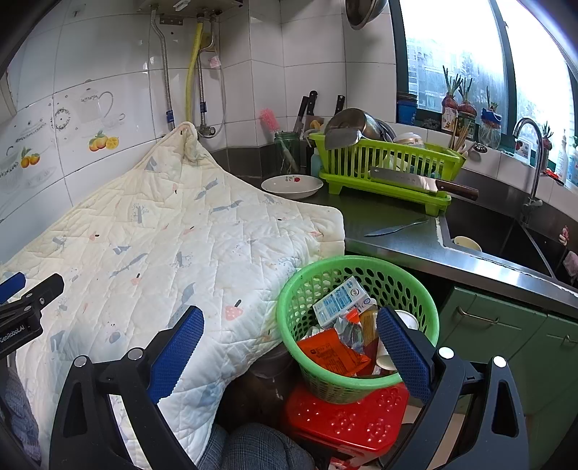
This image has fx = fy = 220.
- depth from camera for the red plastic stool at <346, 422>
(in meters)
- 0.36 meters or so.
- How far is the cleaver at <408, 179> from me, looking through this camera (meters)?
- It's roughly 0.48 meters from the lens.
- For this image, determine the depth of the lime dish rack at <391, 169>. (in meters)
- Looks like 0.50 meters.
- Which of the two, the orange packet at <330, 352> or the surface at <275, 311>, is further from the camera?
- The surface at <275, 311>, I'd say.
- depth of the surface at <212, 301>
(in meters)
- I'd estimate 0.30 meters.
